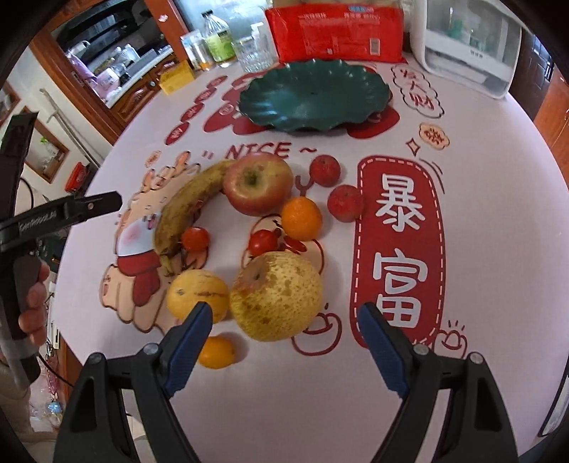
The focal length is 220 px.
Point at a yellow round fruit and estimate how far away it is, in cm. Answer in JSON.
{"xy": [275, 298], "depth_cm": 13.1}
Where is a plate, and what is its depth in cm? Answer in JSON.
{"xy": [315, 94], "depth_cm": 27.7}
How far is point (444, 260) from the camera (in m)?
0.17
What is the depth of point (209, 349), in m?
0.16
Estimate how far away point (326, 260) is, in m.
0.19
